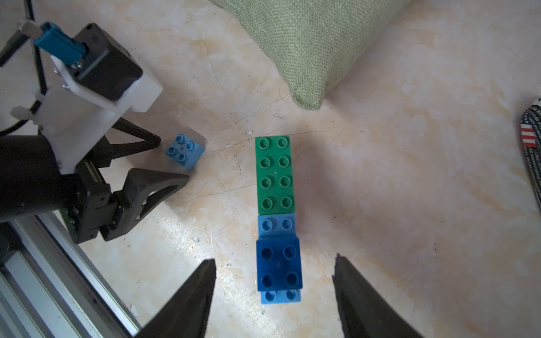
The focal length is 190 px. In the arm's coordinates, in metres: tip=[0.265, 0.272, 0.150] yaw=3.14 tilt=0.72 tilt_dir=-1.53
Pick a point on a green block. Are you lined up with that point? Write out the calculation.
Green block: at (275, 176)
Going straight down, the gripper lands at: (275, 256)
Gap right in the image ≈ -0.001 m
Gap up in the image ≈ 0.060 m
Image right, in the arm's axes = (cos(yaw), sin(yaw)) = (cos(3.14), sin(3.14)) = (-1.000, 0.002)
Image up, in the arm's axes = (-sin(yaw), cos(yaw)) = (-0.002, -1.000)
Move = gap right × image right + gap up × image up = -0.001 × (-1.000, 0.002) + 0.060 × (-0.002, -1.000) = (0.001, -0.060) m
New position = tip + move = (0.265, 0.272) + (0.001, -0.060) = (0.266, 0.212) m
Distance to move = √(0.001² + (-0.060)²) = 0.060 m
Lined up (within 0.02 m)? 0.060 ≥ 0.02, so no
